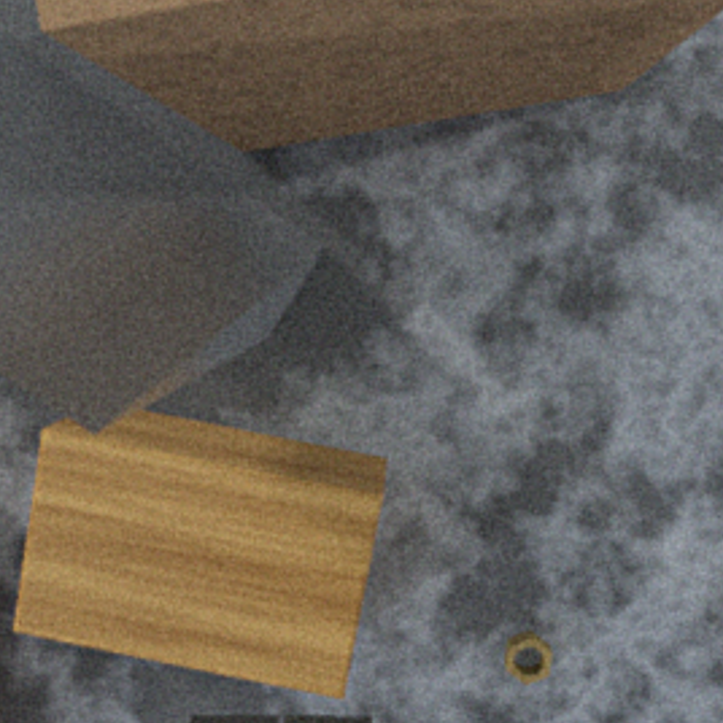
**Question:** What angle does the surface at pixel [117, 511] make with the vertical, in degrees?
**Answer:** 90

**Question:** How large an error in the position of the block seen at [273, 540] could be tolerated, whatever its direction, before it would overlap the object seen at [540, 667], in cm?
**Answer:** 3.4

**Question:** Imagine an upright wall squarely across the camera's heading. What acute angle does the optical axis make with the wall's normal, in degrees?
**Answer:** 83

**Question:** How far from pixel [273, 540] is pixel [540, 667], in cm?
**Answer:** 7.5

